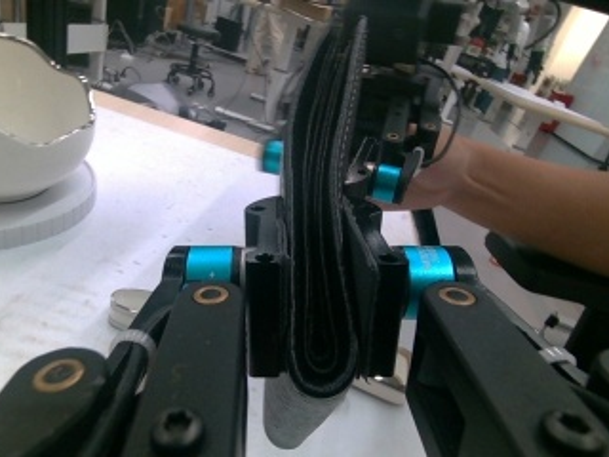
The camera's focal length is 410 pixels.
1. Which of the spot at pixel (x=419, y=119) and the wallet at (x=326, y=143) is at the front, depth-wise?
wallet at (x=326, y=143)
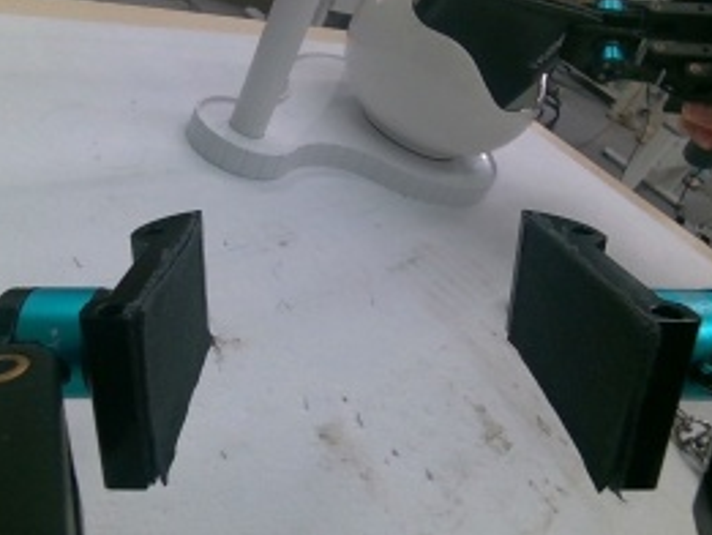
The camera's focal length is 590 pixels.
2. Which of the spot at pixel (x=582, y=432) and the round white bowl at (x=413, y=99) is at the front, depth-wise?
spot at pixel (x=582, y=432)
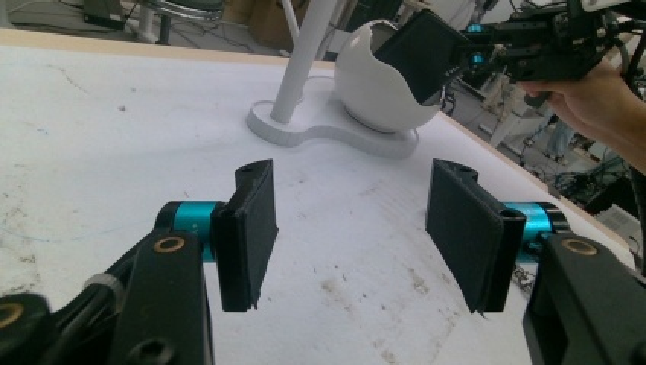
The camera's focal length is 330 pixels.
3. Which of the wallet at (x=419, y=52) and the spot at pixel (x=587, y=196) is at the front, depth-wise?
wallet at (x=419, y=52)
